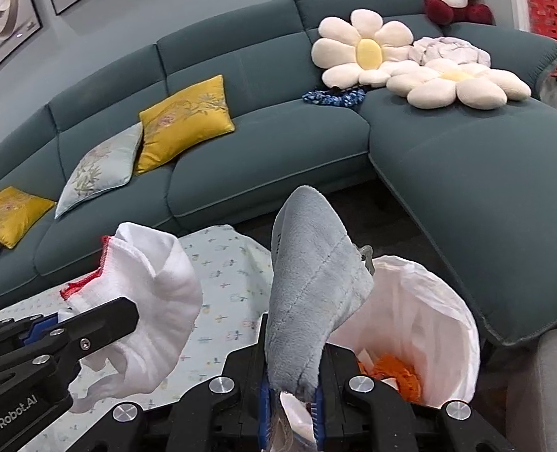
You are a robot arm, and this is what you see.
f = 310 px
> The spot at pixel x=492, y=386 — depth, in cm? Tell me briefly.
The camera is 54.6 cm from the spot at pixel x=492, y=386.
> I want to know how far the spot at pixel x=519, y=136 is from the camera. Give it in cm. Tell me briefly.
I'd say 60.5 cm.
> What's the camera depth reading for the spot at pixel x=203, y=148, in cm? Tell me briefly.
It's roughly 109.5 cm from the lens.
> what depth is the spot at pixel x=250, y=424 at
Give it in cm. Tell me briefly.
Estimated at 6.6 cm.
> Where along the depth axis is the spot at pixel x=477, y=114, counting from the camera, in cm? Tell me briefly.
Looks like 72.5 cm.
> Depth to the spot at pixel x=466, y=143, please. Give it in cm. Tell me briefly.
Approximately 65.2 cm.
